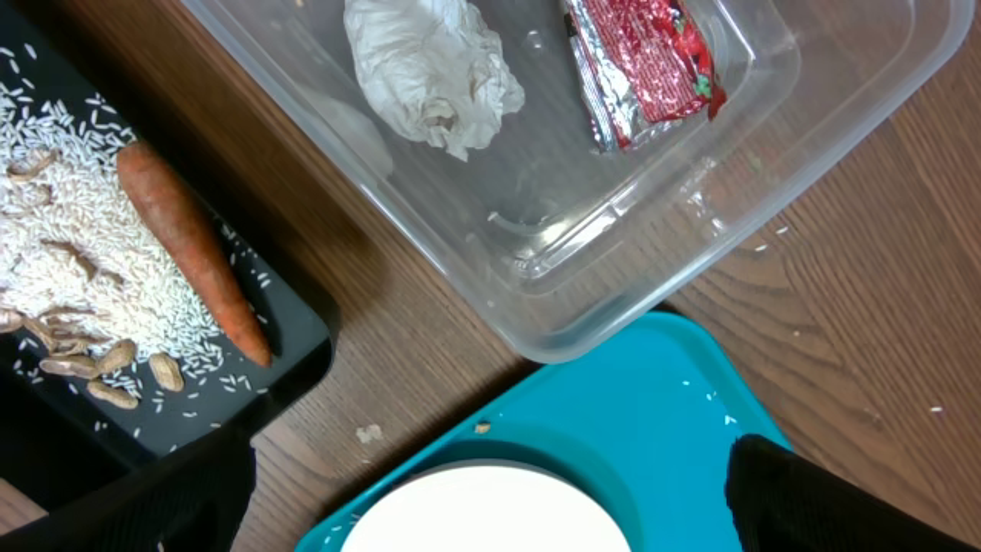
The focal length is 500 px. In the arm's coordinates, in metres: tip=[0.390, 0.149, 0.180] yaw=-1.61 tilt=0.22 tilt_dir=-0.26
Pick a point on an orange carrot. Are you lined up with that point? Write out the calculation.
Orange carrot: at (192, 253)
Spot straight below the gripper: (478, 316)
Error right in the image ≈ -0.139 m
Error up in the image ≈ 0.008 m
Image right, in the arm's axes = (cos(yaw), sin(yaw)) = (cos(-1.61), sin(-1.61)) = (-0.039, -0.999)
Image up, in the arm's axes = (-sin(yaw), cos(yaw)) = (0.999, -0.039)
Move = error right × image right + error up × image up = -0.139 × (-0.039, -0.999) + 0.008 × (0.999, -0.039) = (0.013, 0.139) m
New position = tip + move = (0.390, 0.149) + (0.013, 0.139) = (0.403, 0.288) m
Distance to move = √(0.013² + 0.139²) = 0.140 m
Lined up (within 0.02 m)? 0.140 ≥ 0.02, so no
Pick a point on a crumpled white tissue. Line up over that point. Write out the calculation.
Crumpled white tissue: at (431, 69)
Spot straight below the gripper: (478, 316)
Error right in the image ≈ -0.020 m
Error up in the image ≈ 0.090 m
Image right, in the arm's axes = (cos(yaw), sin(yaw)) = (cos(-1.61), sin(-1.61)) = (-0.039, -0.999)
Image up, in the arm's axes = (-sin(yaw), cos(yaw)) = (0.999, -0.039)
Move = error right × image right + error up × image up = -0.020 × (-0.039, -0.999) + 0.090 × (0.999, -0.039) = (0.091, 0.016) m
New position = tip + move = (0.390, 0.149) + (0.091, 0.016) = (0.481, 0.165) m
Distance to move = √(0.091² + 0.016²) = 0.092 m
Lined up before moving (within 0.02 m)? 0.092 ≥ 0.02, so no
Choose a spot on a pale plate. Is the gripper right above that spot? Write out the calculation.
Pale plate: at (483, 519)
Spot straight below the gripper: (478, 316)
Error right in the image ≈ 0.006 m
Error up in the image ≈ -0.160 m
Image right, in the arm's axes = (cos(yaw), sin(yaw)) = (cos(-1.61), sin(-1.61)) = (-0.039, -0.999)
Image up, in the arm's axes = (-sin(yaw), cos(yaw)) = (0.999, -0.039)
Move = error right × image right + error up × image up = 0.006 × (-0.039, -0.999) + (-0.160) × (0.999, -0.039) = (-0.160, 0.000) m
New position = tip + move = (0.390, 0.149) + (-0.160, 0.000) = (0.230, 0.149) m
Distance to move = √((-0.160)² + 0.000²) = 0.160 m
Lined up (within 0.02 m)? 0.160 ≥ 0.02, so no
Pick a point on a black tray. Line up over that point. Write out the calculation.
Black tray: at (293, 328)
Spot straight below the gripper: (478, 316)
Error right in the image ≈ -0.102 m
Error up in the image ≈ -0.040 m
Image right, in the arm's axes = (cos(yaw), sin(yaw)) = (cos(-1.61), sin(-1.61)) = (-0.039, -0.999)
Image up, in the arm's axes = (-sin(yaw), cos(yaw)) = (0.999, -0.039)
Move = error right × image right + error up × image up = -0.102 × (-0.039, -0.999) + (-0.040) × (0.999, -0.039) = (-0.036, 0.103) m
New position = tip + move = (0.390, 0.149) + (-0.036, 0.103) = (0.354, 0.252) m
Distance to move = √((-0.036)² + 0.103²) = 0.109 m
Lined up before moving (within 0.02 m)? 0.109 ≥ 0.02, so no
